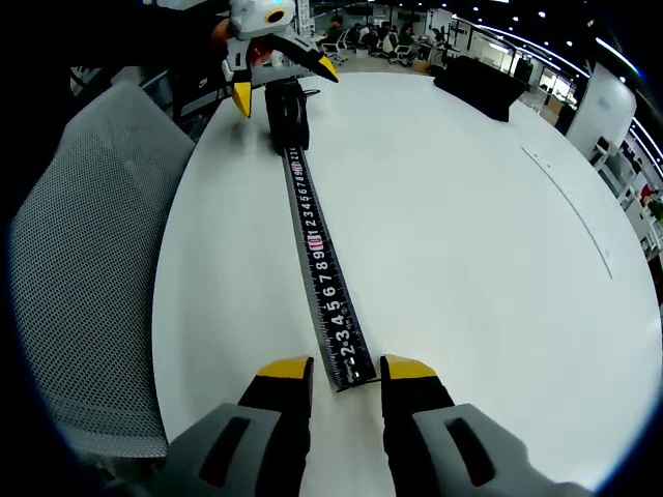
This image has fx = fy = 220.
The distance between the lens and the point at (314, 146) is 248 millimetres.
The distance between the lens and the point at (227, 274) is 161 millimetres.
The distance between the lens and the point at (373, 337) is 137 millimetres.
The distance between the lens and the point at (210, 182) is 224 millimetres.
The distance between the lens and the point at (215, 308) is 147 millimetres.
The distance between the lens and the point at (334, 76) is 256 millimetres.
